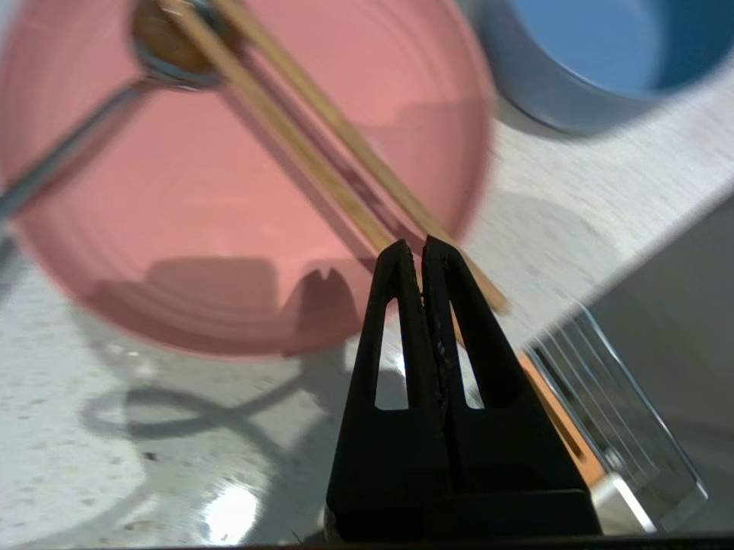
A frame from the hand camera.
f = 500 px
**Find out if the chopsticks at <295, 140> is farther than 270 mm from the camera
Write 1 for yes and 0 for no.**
0

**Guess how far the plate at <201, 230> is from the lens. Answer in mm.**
225 mm

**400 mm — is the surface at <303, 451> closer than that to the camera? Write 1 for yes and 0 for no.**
1

